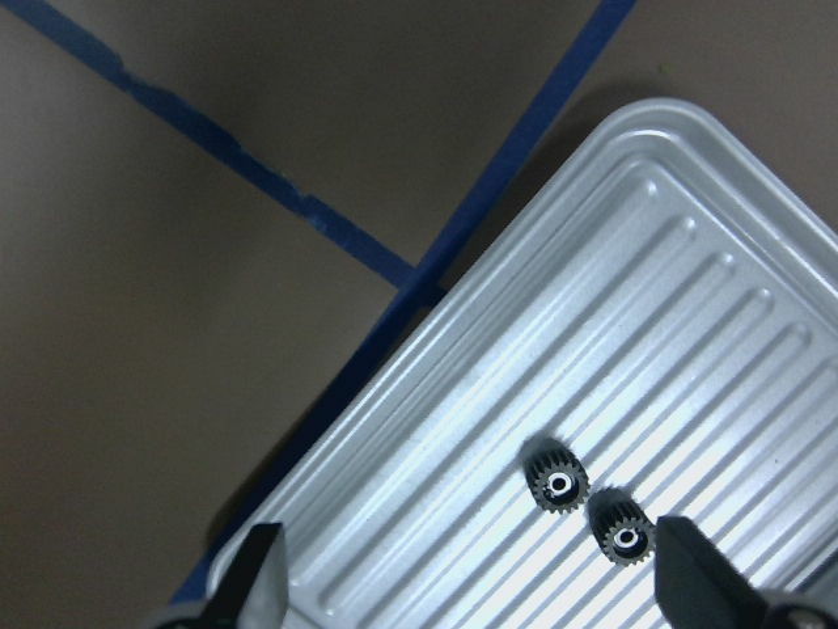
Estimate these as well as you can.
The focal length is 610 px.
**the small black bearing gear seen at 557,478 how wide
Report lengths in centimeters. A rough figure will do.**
About 2 cm.

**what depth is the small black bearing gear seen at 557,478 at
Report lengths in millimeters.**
Approximately 232 mm.

